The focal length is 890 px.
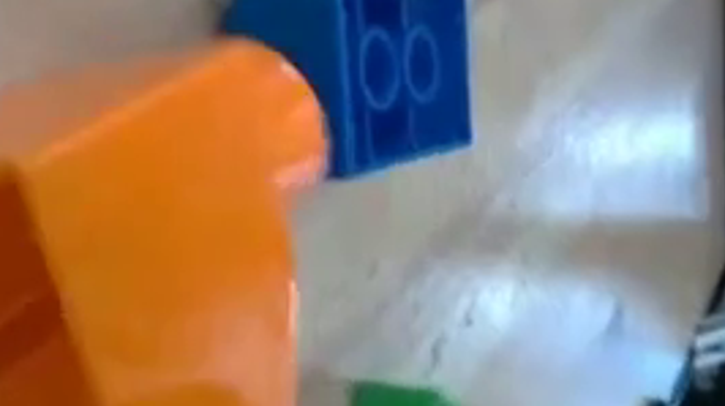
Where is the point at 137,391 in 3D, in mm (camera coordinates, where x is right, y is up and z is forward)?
(-22, -19, 85)

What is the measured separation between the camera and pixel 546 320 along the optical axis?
1.016 feet

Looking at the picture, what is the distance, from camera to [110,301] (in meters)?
0.081

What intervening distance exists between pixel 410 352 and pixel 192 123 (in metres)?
0.138

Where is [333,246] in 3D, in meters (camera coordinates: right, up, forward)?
(-0.006, -0.009, 0.186)

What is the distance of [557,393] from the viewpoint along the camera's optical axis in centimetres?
32.3

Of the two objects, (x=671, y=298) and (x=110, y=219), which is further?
(x=671, y=298)

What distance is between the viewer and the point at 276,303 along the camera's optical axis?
104mm

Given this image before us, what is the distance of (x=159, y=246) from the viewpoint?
0.087 meters

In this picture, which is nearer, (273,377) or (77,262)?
(77,262)

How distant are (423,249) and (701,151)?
0.350 metres

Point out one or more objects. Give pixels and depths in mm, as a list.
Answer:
- orange brick (99, 339): 80 mm

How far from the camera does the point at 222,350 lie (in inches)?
3.75

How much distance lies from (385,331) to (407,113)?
0.068 m

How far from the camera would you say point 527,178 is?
0.946 ft

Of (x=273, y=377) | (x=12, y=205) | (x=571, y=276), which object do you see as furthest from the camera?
(x=571, y=276)

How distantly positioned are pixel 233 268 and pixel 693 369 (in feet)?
1.540

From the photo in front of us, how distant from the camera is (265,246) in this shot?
0.335ft
